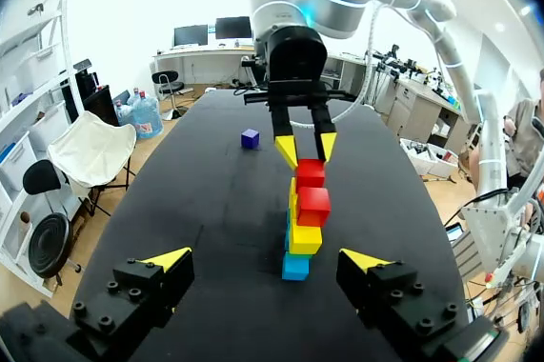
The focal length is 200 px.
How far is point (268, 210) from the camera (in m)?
0.34
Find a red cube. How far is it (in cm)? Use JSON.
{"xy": [313, 208], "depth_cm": 19.3}
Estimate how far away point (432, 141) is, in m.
1.69
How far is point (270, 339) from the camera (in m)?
0.19
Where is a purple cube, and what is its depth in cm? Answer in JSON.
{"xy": [250, 136], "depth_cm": 43.9}
